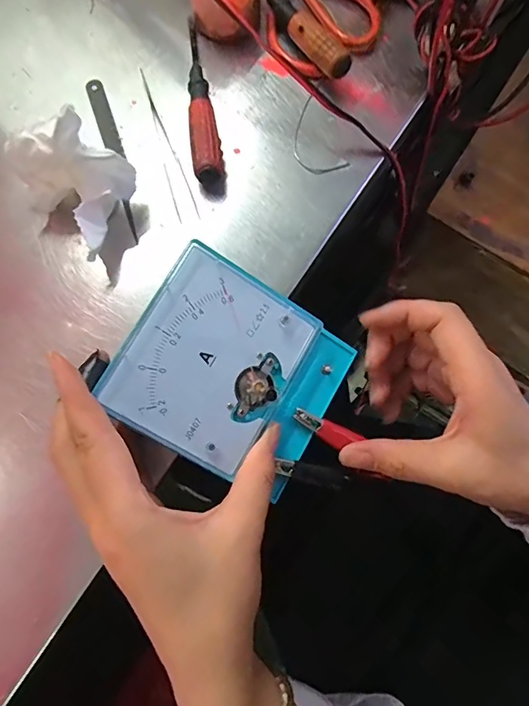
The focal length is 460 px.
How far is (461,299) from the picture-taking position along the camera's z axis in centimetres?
52.2

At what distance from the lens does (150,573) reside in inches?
7.73

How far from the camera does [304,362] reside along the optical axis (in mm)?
259

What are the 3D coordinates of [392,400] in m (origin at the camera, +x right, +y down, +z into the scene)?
(0.081, 0.030, 0.293)

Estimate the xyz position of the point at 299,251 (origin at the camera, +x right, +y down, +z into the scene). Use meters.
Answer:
(0.022, -0.065, 0.296)

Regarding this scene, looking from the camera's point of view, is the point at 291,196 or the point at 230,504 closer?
the point at 230,504

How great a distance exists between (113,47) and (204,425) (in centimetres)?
27.6

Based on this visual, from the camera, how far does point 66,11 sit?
333mm

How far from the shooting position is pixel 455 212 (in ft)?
1.395

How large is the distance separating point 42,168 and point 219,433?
0.184 m

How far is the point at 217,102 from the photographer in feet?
1.051

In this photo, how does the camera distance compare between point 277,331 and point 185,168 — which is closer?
point 277,331

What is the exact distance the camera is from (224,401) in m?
0.244

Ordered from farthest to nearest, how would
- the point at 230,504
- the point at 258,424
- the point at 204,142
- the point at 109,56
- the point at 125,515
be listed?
the point at 109,56 → the point at 204,142 → the point at 258,424 → the point at 230,504 → the point at 125,515

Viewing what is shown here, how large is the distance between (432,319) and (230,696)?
20.2 cm

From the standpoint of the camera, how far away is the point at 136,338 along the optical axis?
231mm

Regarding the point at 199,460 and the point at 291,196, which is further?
the point at 291,196

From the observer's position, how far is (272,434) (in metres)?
0.243

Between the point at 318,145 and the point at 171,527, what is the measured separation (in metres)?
0.253

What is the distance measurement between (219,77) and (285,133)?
0.209 feet

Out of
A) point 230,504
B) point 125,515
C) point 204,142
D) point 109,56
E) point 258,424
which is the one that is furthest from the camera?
point 109,56

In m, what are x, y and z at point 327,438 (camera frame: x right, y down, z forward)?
(0.035, 0.047, 0.256)

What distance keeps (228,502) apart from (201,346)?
0.079 metres
